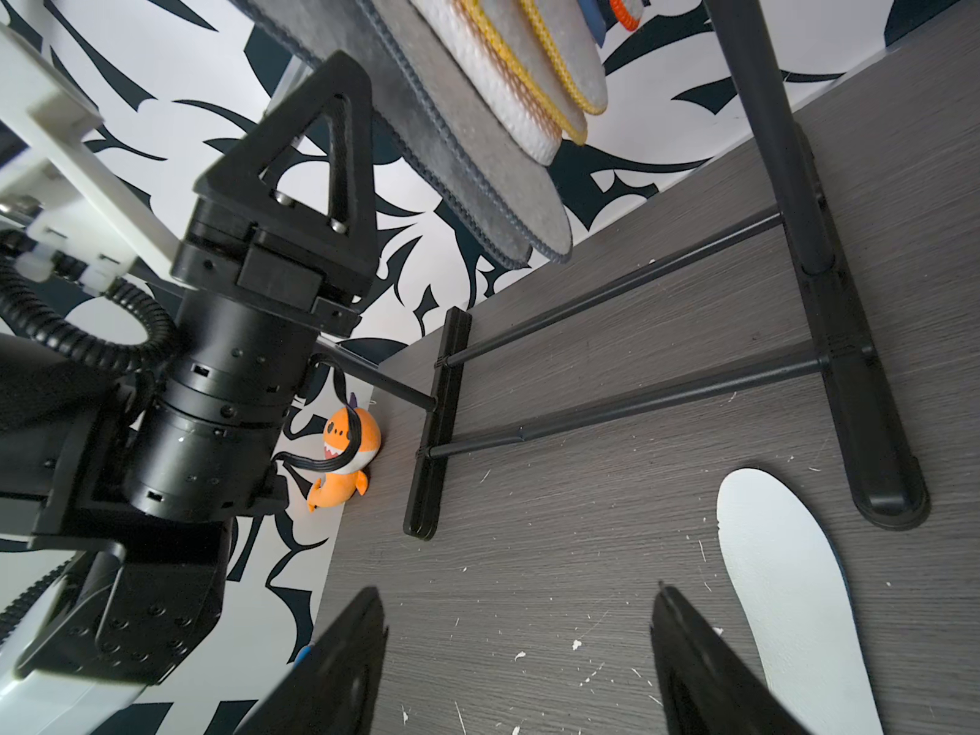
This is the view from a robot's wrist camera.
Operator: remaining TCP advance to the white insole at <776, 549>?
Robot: 163 millimeters
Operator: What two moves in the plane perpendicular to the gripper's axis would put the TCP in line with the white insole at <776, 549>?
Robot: right 191 millimeters, down 166 millimeters
